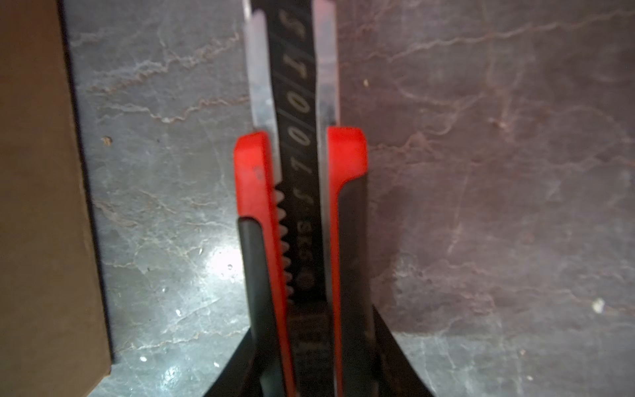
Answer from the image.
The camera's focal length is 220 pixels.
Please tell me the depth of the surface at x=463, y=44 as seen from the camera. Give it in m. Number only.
0.070
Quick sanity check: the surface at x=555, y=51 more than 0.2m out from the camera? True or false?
false
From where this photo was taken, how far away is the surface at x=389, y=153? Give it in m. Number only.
0.079
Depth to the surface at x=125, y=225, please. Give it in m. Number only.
0.095
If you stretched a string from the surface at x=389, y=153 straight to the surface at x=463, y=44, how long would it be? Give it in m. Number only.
0.037
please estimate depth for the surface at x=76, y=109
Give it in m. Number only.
0.084
